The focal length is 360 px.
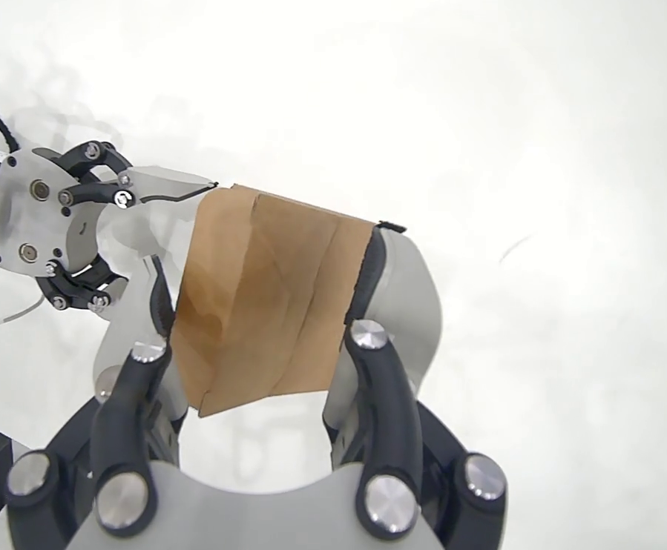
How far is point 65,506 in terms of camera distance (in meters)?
0.06

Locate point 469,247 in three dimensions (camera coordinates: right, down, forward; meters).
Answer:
(0.087, -0.018, 0.254)

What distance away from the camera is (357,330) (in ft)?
0.30

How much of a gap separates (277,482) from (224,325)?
22.5cm

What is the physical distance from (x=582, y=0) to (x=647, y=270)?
0.580 ft

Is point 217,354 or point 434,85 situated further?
point 434,85

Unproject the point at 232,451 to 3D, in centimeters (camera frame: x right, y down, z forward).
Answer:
(-8.4, 14.5, 28.3)

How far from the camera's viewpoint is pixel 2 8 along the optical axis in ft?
0.75

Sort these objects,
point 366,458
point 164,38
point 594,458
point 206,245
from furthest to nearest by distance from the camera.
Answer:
point 594,458 → point 164,38 → point 206,245 → point 366,458

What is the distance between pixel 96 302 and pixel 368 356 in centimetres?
19.7

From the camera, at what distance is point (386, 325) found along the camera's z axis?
0.323ft

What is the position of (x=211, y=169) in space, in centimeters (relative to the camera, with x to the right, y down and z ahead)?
(-9.2, -7.7, 24.8)

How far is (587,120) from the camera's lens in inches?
9.48

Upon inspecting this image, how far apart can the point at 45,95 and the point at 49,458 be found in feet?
1.02

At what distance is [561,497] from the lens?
279mm

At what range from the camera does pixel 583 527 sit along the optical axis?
0.28m

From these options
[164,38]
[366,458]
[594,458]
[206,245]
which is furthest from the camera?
[594,458]

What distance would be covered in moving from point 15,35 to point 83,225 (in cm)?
20.2

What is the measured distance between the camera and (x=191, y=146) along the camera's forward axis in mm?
246

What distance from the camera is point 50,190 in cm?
17.1

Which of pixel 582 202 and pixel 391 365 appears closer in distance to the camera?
pixel 391 365

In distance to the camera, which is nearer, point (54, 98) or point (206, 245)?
point (206, 245)

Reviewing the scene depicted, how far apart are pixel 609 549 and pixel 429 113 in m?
0.35
